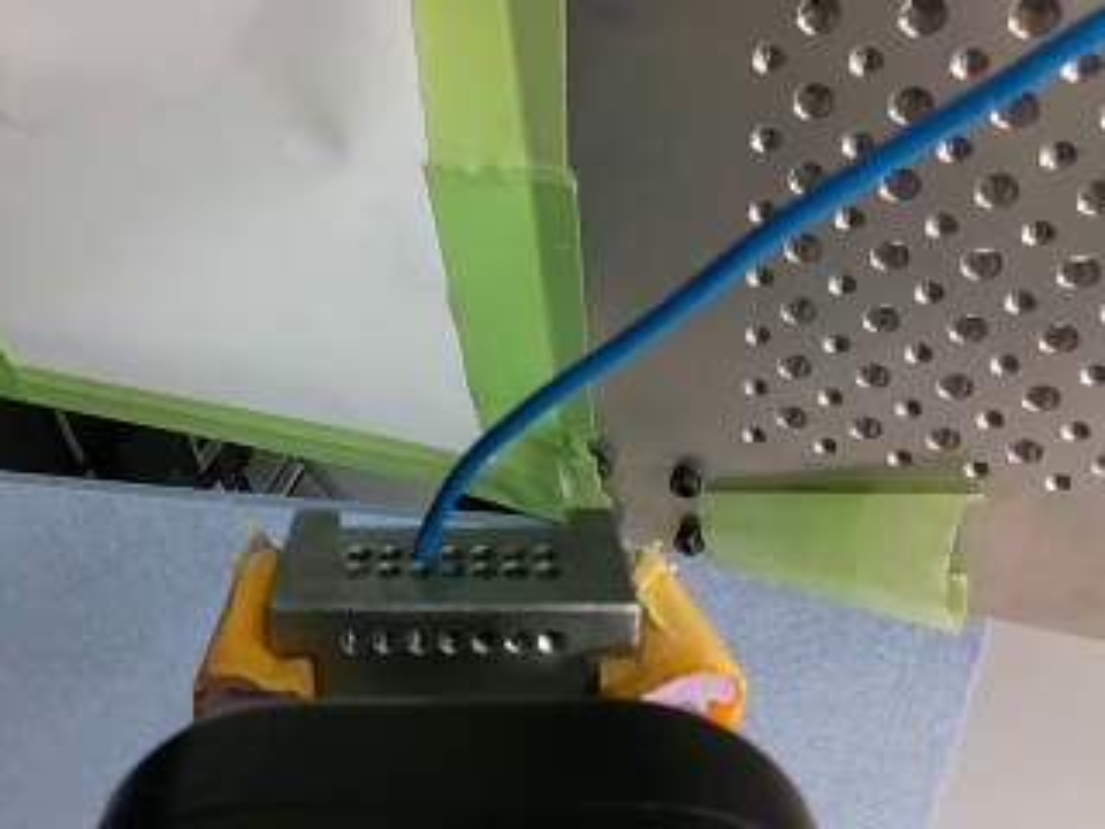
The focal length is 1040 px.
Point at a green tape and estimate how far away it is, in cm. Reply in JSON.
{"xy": [858, 547], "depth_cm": 32.6}
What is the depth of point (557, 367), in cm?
33.3
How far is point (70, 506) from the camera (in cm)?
45.5
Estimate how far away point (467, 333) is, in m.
0.34
